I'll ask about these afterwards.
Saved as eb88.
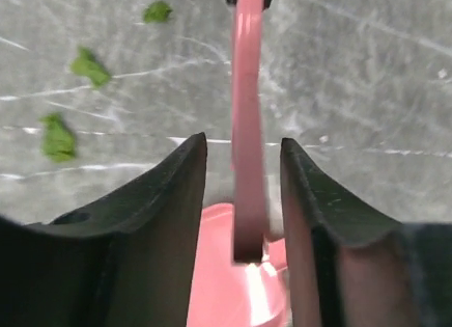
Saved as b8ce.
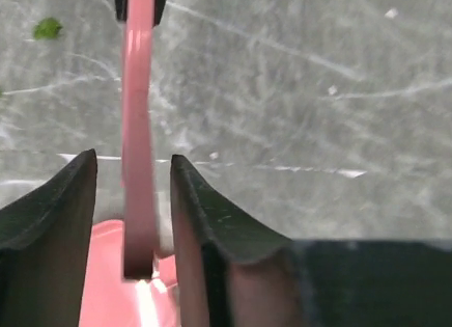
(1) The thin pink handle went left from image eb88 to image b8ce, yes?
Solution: Yes.
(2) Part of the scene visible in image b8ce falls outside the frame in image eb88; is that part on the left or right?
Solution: Right.
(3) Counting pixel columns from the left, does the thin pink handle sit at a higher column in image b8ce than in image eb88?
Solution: No.
